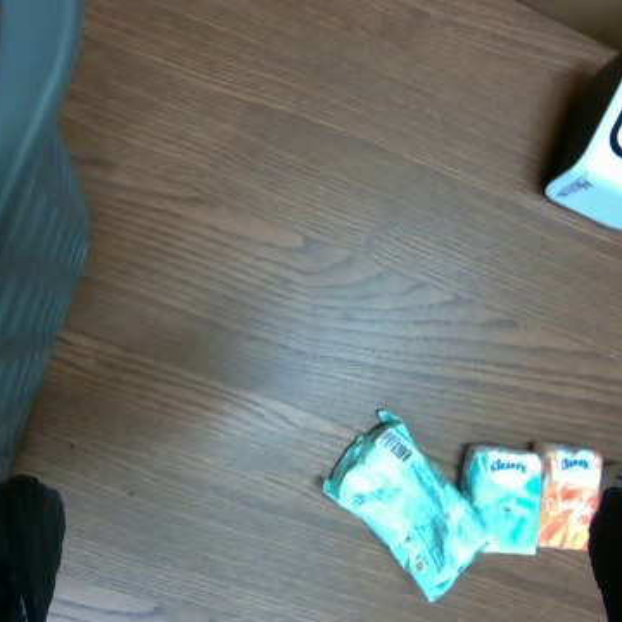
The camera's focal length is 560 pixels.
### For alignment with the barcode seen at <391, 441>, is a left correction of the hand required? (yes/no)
no

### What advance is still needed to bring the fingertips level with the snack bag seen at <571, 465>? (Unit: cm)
26.4 cm forward.

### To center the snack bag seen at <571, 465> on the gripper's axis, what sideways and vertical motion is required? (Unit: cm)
Shift 19.2 cm right and 22.2 cm down.

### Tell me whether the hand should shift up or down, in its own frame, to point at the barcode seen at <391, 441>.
It's down.

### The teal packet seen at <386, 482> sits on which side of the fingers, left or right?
Right, I think.

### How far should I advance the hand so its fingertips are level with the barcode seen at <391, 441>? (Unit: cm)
About 25.6 cm, forward only.

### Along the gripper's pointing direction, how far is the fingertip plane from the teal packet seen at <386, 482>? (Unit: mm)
Approximately 241 mm.

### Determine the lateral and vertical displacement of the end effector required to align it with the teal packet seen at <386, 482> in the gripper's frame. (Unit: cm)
You'd move 4.7 cm right and 21.8 cm down.

